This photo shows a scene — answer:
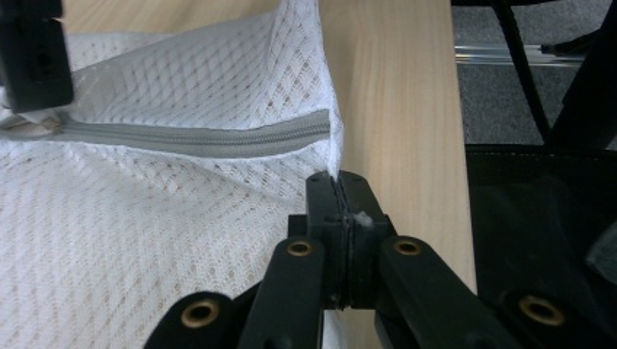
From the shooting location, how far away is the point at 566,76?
938 mm

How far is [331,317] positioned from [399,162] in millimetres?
73

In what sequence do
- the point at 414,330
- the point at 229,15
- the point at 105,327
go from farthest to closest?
the point at 229,15 → the point at 105,327 → the point at 414,330

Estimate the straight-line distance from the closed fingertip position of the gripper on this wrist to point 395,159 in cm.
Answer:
3.8

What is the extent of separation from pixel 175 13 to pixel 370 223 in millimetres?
203

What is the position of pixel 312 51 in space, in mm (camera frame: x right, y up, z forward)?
(2, 57, 146)

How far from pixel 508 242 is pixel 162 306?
0.167 metres

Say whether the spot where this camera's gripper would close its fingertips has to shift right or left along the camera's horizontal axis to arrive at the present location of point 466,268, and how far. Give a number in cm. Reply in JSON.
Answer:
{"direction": "right", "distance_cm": 4.6}

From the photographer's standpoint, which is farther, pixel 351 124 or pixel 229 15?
pixel 229 15

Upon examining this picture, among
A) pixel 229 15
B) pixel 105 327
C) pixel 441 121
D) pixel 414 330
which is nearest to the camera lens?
pixel 414 330

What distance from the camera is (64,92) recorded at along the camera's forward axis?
14.4 centimetres

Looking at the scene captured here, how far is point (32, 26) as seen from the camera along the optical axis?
0.428 ft

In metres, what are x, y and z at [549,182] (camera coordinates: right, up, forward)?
(0.154, -0.005, 0.200)

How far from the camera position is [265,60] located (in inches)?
6.42

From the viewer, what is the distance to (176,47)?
165 millimetres

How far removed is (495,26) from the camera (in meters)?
1.066

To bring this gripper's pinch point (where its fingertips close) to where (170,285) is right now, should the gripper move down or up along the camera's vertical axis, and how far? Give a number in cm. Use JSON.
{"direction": "down", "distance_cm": 3.4}

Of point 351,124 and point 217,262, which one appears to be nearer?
point 217,262

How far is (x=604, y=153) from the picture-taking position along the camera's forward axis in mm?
247

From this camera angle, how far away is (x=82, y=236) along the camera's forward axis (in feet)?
0.419

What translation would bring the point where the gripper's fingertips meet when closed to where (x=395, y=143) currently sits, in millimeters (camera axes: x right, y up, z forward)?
(29, 21, 27)

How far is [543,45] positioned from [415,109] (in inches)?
44.89

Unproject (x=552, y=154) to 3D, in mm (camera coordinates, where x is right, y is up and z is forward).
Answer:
(200, 16, 257)

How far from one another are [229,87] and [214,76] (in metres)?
0.010

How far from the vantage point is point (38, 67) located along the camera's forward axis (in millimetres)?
136

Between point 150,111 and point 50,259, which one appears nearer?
point 50,259

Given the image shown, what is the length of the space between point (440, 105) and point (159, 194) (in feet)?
0.440
